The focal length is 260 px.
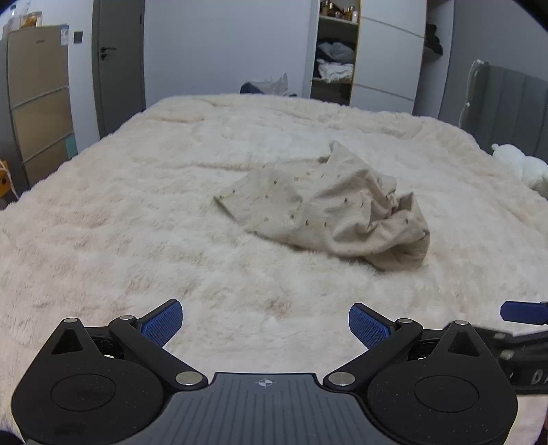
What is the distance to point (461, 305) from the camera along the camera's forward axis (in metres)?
0.313

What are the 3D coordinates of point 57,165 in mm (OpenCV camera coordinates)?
(-965, -358, 853)

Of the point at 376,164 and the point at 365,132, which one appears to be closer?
the point at 376,164

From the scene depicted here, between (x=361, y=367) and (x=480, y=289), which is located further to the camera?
(x=480, y=289)

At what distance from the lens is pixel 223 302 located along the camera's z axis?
0.972ft

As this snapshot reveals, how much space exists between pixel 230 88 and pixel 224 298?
2281mm

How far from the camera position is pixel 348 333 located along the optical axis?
10.88 inches

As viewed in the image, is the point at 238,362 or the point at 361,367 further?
the point at 238,362

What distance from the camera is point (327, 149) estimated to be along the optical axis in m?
0.728

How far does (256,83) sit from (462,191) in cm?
185.1

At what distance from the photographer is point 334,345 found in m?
0.264

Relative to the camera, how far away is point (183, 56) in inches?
73.84

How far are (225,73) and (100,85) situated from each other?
43.85 inches

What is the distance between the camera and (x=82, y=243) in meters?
0.337

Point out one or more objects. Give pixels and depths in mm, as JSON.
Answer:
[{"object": "beige speckled garment", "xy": [329, 212], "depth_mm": 367}, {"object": "fluffy cream bed", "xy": [120, 223], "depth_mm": 380}]

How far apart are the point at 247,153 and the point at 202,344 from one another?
0.496 m

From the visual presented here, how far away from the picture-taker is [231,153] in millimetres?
614

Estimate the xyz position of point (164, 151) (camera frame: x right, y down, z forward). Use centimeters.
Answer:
(-27.1, -24.5, 61.6)
